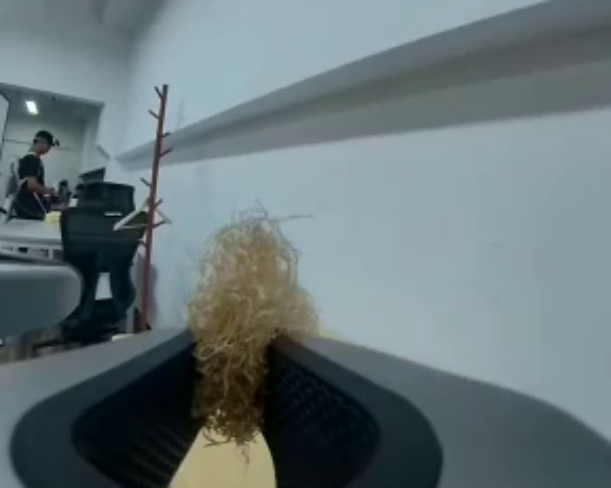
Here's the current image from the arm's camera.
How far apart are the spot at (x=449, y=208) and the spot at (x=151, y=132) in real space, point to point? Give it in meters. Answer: 1.93
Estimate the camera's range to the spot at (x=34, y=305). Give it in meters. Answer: 0.10
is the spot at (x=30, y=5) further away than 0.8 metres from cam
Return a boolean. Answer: True
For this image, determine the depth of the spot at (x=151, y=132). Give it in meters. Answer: 1.90
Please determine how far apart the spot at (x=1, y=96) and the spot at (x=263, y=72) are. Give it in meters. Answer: 2.00
